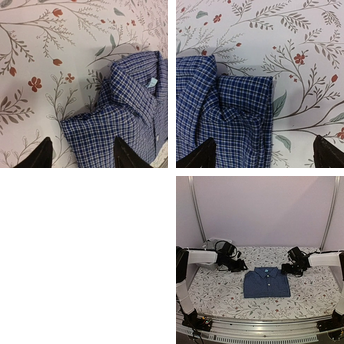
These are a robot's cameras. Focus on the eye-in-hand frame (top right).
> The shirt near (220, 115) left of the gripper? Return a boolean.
true
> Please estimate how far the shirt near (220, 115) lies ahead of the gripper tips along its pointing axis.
27 millimeters more.
